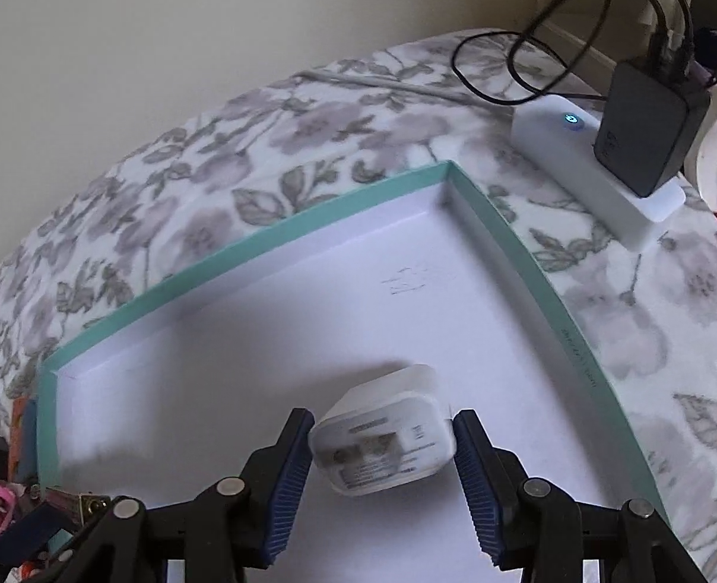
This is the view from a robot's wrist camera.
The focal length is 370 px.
closest to lens, pixel column 103, row 152 or pixel column 580, row 262 = pixel column 580, row 262
depth of pixel column 274, row 117 (centimeters) = 28.9
pixel column 274, row 117 → pixel column 390, row 151 length (centimeters) = 12.8
pixel column 657, row 298 range from camera (centimeters) = 14.2
camera range to pixel column 390, row 151 (centimeters) = 22.8
